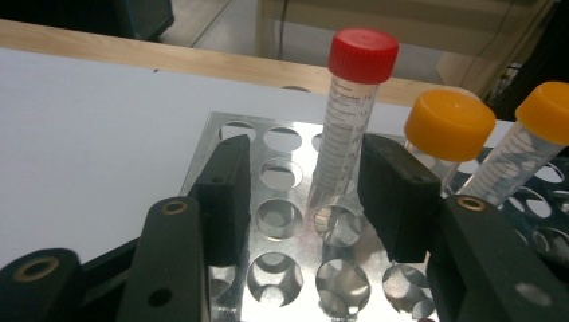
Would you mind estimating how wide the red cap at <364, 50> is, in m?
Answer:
That'd be about 0.020 meters.
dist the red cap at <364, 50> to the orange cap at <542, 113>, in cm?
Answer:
Approximately 6.2 centimeters.
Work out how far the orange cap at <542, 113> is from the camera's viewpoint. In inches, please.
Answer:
I'd say 3.6 inches.
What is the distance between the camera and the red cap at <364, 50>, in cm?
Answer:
About 8.6 centimeters from the camera.
